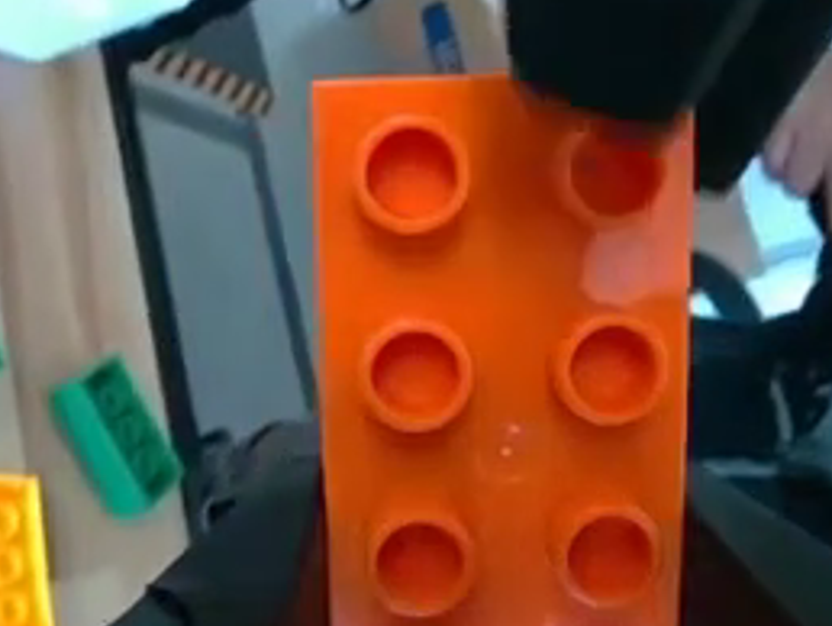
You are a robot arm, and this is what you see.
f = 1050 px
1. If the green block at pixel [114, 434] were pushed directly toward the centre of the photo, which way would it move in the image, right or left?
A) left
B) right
B
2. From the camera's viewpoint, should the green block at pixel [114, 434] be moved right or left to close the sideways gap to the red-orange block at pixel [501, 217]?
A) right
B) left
A
